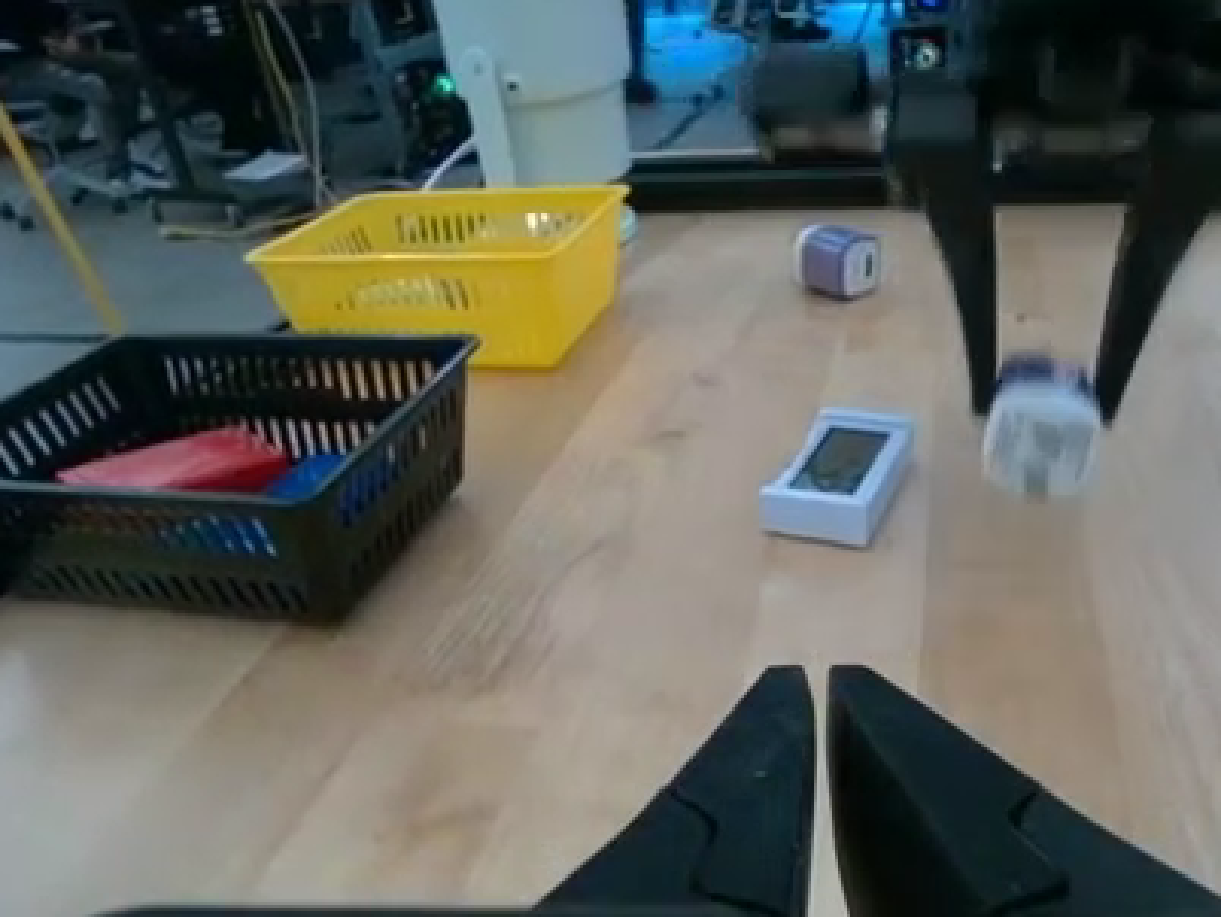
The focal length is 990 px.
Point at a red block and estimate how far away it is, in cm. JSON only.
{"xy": [220, 460], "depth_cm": 32.8}
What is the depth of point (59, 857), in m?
0.228
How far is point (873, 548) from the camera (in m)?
0.310
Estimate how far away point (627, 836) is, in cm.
6.7
